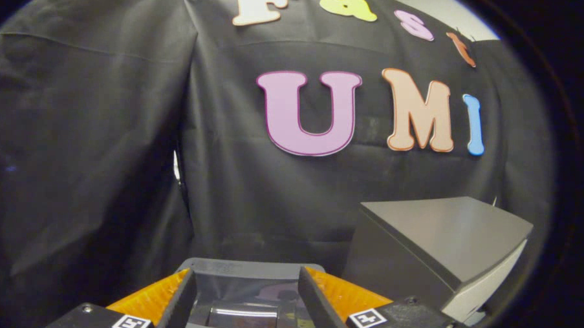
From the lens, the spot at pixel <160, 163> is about 370 mm away.
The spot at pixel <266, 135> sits 476 mm from the camera.
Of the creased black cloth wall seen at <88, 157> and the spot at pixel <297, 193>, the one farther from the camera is the spot at pixel <297, 193>.
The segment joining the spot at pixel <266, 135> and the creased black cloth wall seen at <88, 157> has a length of 362 mm.
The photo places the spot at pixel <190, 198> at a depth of 436 mm.
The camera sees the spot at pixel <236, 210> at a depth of 470 mm.
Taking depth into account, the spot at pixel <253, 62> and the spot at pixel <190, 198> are 407 mm apart.
